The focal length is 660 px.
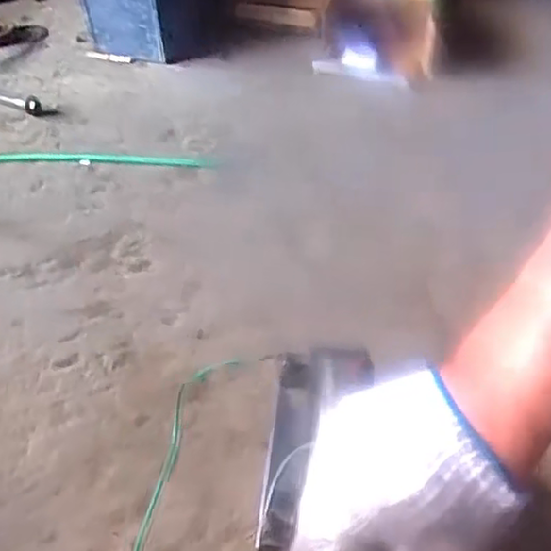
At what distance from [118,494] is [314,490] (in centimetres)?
24.7

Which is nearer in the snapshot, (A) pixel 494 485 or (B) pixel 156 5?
(A) pixel 494 485

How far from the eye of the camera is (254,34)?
0.93 meters

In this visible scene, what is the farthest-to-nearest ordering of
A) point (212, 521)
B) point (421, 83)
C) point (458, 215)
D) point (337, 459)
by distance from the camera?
point (421, 83) → point (458, 215) → point (212, 521) → point (337, 459)

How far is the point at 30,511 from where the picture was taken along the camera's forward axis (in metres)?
0.49

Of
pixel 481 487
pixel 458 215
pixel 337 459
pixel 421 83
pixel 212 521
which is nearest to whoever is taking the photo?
pixel 481 487

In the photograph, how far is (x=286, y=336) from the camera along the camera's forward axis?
23.73 inches

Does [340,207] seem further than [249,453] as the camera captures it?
Yes

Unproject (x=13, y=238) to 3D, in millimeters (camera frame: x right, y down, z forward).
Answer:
(-270, -39, 693)

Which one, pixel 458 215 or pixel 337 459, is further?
pixel 458 215

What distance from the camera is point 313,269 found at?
64.4 centimetres

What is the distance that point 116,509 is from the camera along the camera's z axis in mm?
498

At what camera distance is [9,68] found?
0.92 meters

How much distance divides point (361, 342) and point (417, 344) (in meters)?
0.05

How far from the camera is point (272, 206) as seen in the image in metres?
0.70

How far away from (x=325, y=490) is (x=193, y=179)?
1.637 feet

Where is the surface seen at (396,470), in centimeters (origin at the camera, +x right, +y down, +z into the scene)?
(5.3, 8.5, 28.7)

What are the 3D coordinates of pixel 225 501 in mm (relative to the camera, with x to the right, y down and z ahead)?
(-37, 169, 499)

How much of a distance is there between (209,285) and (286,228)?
0.345 ft

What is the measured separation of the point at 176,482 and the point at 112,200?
339 mm

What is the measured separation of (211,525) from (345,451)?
8.58 inches

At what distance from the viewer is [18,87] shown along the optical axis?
0.88 metres

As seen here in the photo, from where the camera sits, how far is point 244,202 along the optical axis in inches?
27.80
